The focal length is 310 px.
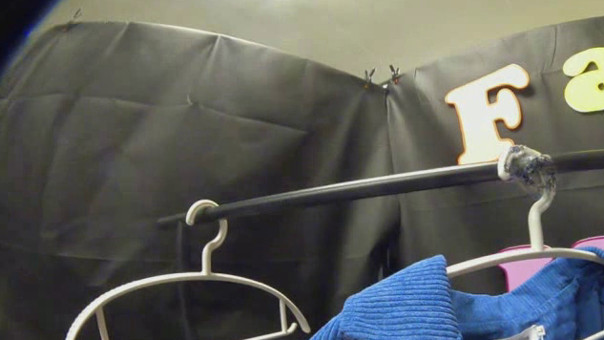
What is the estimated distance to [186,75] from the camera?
740mm

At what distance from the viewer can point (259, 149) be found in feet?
2.549

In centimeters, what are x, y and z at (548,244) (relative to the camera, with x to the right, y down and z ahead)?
(50.5, 16.9, 46.3)

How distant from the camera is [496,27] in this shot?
799 mm

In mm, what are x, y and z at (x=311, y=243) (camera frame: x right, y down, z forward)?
(19, 206, 753)

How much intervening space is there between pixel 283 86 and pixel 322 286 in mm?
633

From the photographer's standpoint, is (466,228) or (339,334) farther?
(466,228)

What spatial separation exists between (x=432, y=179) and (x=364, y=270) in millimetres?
629

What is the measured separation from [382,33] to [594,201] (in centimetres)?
108.9

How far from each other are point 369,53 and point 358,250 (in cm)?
91.6

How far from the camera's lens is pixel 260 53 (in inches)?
34.47

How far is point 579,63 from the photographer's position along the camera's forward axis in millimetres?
495

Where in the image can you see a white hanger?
[539,253]

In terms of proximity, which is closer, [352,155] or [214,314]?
[214,314]

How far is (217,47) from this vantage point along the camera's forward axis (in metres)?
0.810

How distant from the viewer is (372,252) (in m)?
0.783

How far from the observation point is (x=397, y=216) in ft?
2.741
